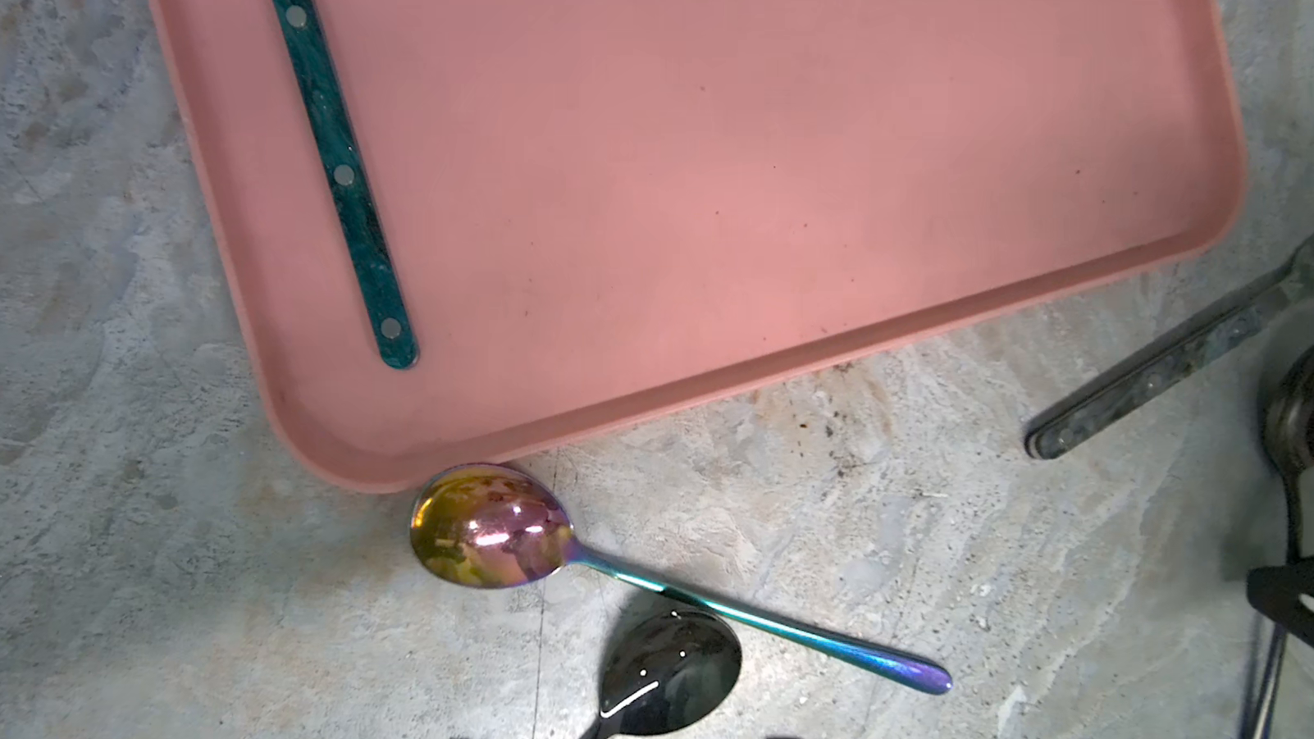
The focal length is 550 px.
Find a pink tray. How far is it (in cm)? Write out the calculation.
Position in the image: (783, 166)
Edges: (213, 223), (1230, 223)
Apparent size = 1230 - 213 = 1017 px
Real size ≈ 38.2 cm
Distance = focal length * real size / apparent size = 550 * 38.2 / 1017 = 20.7 cm
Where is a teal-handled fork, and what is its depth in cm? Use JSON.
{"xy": [344, 175], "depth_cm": 17.7}
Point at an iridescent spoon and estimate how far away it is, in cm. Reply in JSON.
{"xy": [490, 528], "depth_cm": 17.0}
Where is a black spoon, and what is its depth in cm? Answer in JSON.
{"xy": [672, 672], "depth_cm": 18.1}
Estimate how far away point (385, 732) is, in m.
0.185
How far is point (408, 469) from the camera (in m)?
0.184
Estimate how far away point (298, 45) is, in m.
0.174
